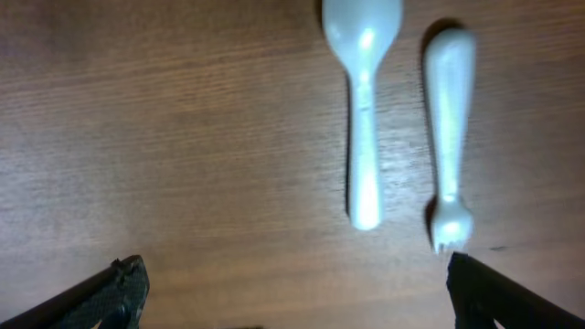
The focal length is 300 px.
In which direction and by how much should the end effector translate sideways to align with the white spoon @ 362,22 in metres? right 0.031 meters
gripper to the white plastic fork @ 450,54 move?? left right up down fwd back
Report lengths in metres. right 0.074 meters, up 0.060 meters, forward 0.074 meters
Determine the axial distance between the fingertips and the white spoon @ 362,22. Report lengths in metres. approx. 0.068 meters
As the gripper's camera sees it, which way, up or down, to aim at the white spoon @ 362,22? up
